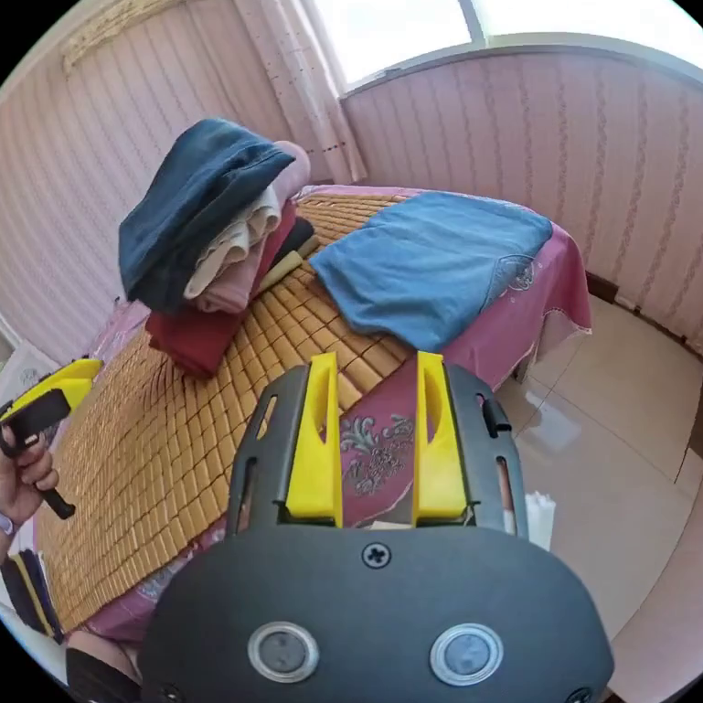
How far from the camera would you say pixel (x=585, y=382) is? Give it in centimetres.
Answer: 73.4 cm.
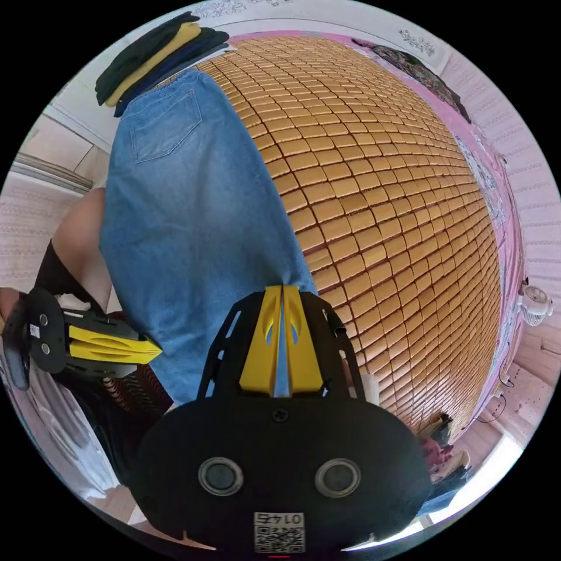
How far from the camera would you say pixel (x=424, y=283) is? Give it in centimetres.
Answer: 25.0 cm.
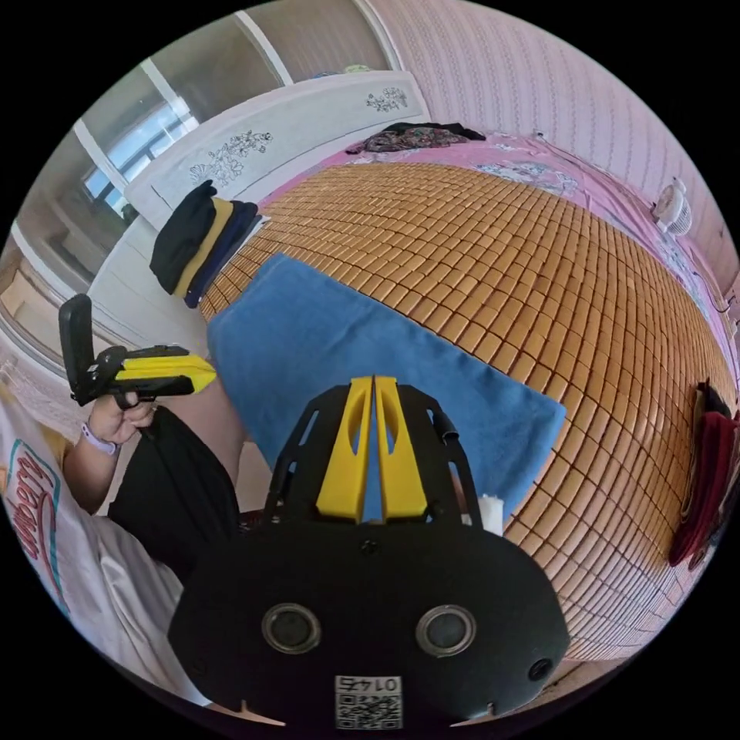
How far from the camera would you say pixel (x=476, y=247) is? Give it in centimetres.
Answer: 38.5 cm.
